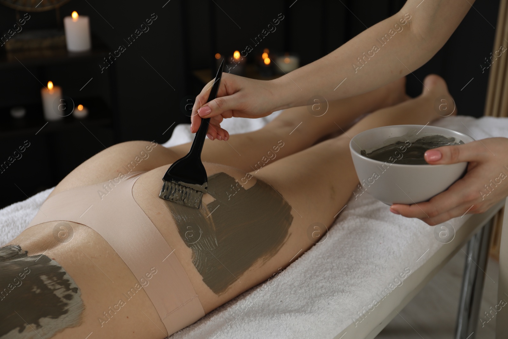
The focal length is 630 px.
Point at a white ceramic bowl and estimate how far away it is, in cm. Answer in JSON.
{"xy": [400, 174], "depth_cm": 80.3}
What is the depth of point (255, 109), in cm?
97.3
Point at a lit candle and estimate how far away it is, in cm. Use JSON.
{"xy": [77, 32], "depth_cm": 174.6}
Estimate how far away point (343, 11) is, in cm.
236.9
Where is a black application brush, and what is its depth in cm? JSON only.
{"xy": [190, 165], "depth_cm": 88.7}
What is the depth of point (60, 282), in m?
0.776
